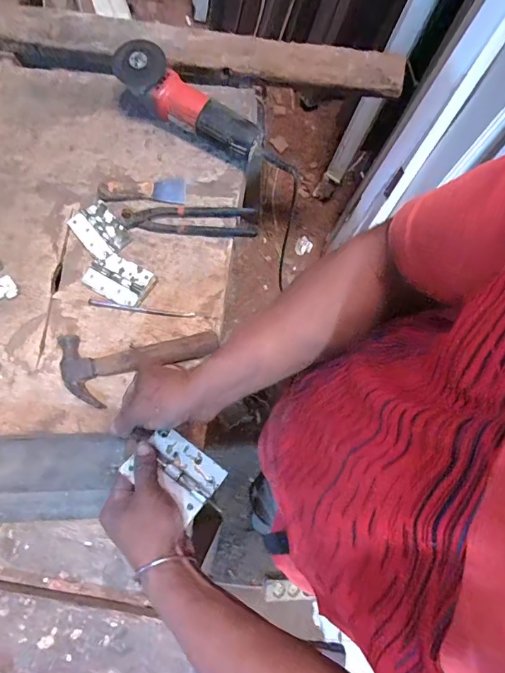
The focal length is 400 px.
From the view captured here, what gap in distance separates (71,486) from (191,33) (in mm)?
762

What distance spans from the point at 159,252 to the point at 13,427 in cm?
35.8

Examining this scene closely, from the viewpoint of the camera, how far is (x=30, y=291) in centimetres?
64.5

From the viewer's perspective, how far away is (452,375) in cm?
22.7

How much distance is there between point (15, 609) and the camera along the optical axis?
52.4cm

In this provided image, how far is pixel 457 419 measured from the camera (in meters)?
0.195

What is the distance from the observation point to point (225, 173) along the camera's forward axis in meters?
0.687

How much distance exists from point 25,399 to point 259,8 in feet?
4.346

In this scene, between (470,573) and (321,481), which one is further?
(321,481)

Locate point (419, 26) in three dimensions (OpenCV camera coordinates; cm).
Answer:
(40.3, -74.7, 95.7)

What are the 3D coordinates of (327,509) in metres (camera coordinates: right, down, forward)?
(0.059, 0.135, 0.310)

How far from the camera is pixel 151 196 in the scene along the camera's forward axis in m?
0.666

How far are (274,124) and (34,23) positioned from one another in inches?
28.71

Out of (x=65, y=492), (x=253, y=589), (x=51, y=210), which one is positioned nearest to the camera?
(x=65, y=492)

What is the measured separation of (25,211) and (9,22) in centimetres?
35.5

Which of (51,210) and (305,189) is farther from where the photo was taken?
(305,189)

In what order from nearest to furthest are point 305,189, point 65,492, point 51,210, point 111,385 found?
point 65,492 → point 111,385 → point 51,210 → point 305,189

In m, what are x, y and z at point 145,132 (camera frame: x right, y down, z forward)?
(-0.188, -0.359, 0.700)

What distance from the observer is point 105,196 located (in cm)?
66.5

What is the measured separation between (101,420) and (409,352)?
0.470 m

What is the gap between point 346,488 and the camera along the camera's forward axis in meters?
0.290

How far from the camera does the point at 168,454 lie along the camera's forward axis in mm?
453

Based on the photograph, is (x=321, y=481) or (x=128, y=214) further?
(x=128, y=214)
